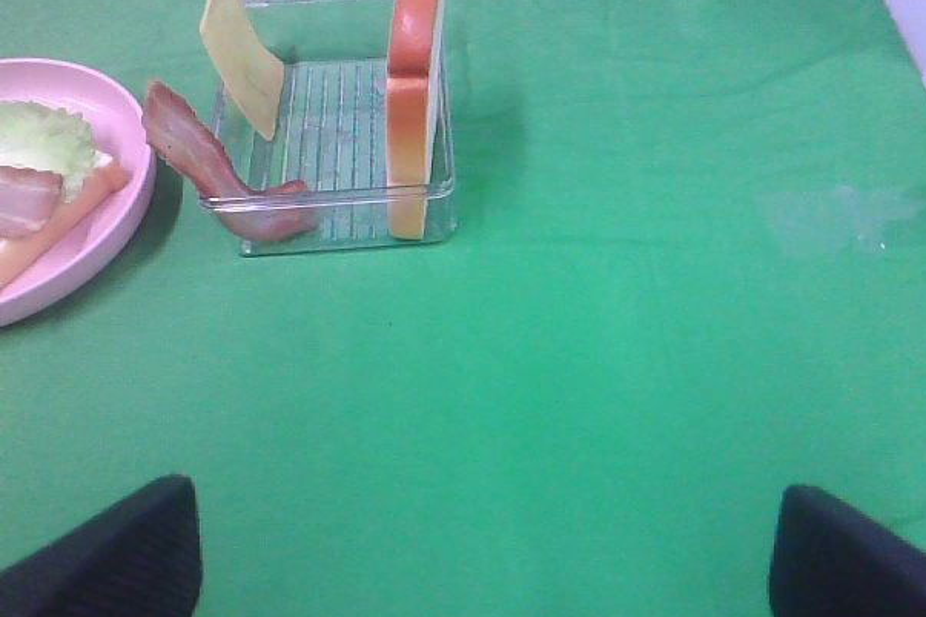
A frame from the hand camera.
For alignment with the bacon seen at 28,191, the direction of travel is left.
The bacon seen at 28,191 lies ahead of the gripper tips, along the gripper axis, by 33.1 cm.
